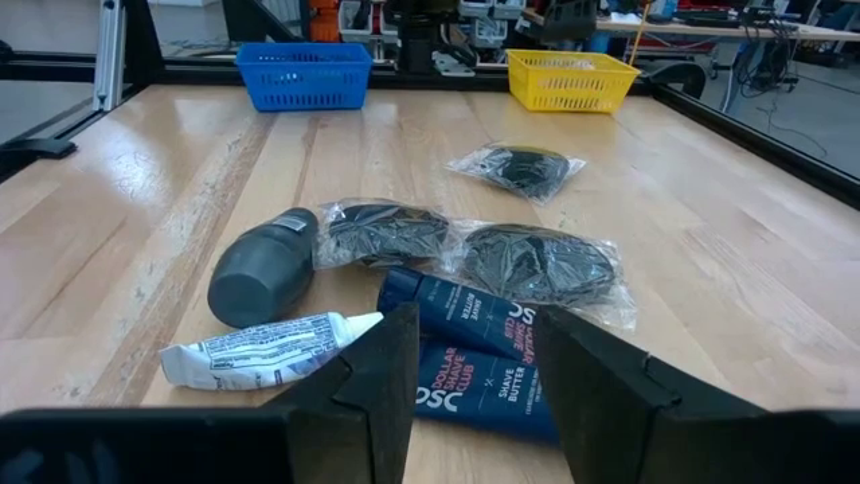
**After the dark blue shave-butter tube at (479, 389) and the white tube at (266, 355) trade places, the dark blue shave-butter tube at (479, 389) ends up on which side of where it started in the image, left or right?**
Left

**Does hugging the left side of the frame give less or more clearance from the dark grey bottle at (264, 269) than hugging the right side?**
Less

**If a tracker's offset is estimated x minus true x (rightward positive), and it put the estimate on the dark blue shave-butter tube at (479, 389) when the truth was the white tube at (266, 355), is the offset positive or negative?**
Positive

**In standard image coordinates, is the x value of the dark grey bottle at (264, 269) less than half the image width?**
Yes

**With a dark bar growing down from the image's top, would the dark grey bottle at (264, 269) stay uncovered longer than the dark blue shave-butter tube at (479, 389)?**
No

